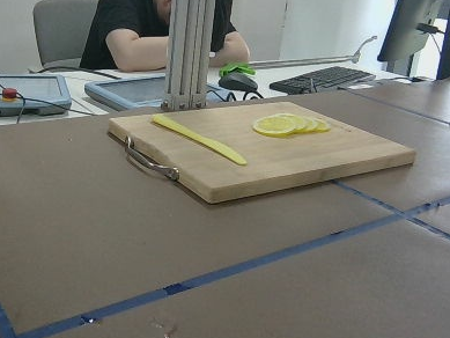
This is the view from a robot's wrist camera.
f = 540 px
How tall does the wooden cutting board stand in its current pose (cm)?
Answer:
2.0
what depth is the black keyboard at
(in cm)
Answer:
159.6
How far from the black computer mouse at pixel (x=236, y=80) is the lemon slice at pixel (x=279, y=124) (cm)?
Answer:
72.2
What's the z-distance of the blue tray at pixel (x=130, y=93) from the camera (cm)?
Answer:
121.0
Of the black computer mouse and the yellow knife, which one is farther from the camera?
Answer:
black computer mouse
